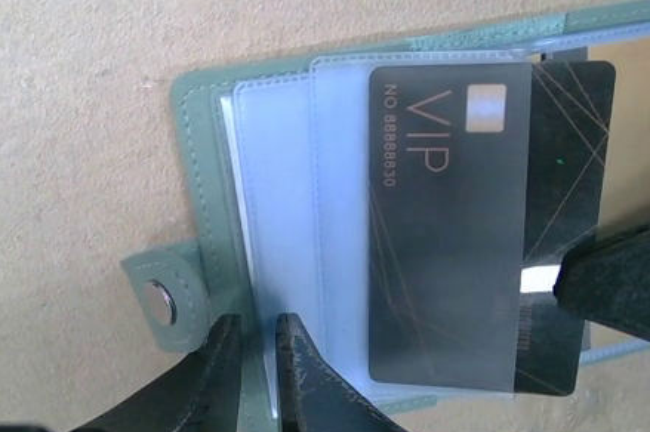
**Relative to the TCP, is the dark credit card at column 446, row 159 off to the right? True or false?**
True.

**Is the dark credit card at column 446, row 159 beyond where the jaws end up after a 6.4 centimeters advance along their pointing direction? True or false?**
False.

